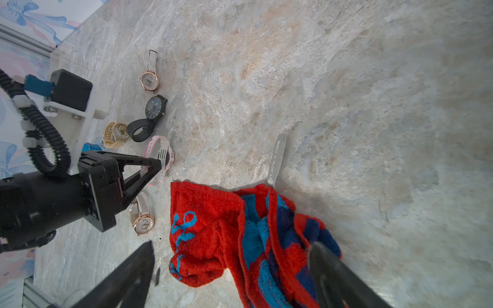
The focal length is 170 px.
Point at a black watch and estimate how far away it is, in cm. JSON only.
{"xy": [156, 104], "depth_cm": 30.0}
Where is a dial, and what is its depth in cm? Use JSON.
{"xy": [149, 79], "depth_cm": 30.4}
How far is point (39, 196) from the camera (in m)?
0.149
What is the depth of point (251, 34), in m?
0.234
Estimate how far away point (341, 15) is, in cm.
18.5
